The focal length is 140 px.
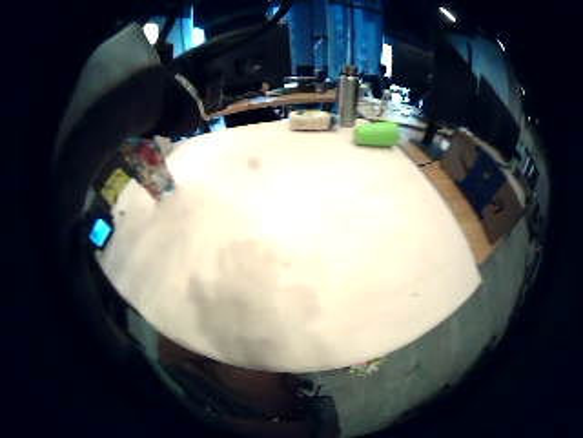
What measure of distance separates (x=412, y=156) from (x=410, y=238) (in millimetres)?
396

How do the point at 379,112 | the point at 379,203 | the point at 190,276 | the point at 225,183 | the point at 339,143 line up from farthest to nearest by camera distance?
the point at 379,112
the point at 339,143
the point at 225,183
the point at 379,203
the point at 190,276

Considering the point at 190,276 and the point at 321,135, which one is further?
the point at 321,135

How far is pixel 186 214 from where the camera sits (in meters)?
0.256

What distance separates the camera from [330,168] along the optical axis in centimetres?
32.5

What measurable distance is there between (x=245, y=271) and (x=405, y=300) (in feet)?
0.776

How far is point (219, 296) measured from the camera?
6.22 inches

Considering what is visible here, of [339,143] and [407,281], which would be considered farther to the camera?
[339,143]

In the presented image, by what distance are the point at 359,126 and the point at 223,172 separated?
40.7cm

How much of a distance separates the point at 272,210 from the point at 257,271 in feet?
0.352

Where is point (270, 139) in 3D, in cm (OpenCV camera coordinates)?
(-7.9, -19.9, 44.3)

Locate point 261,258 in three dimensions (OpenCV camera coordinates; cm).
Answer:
(-4.9, 8.7, 19.6)

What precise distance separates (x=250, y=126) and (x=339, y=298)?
633 mm

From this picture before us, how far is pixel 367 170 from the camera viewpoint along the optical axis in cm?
31.7

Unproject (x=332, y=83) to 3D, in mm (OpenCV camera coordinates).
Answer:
(292, -893, 859)

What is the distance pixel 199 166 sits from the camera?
37.4cm

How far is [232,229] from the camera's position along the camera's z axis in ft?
0.758

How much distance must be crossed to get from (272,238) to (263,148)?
0.954 ft

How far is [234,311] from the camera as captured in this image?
0.146 metres

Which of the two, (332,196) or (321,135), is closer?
(332,196)

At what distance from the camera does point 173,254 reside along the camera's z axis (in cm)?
19.6

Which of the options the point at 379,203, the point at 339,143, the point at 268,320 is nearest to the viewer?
the point at 268,320

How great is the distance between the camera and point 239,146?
0.427 metres
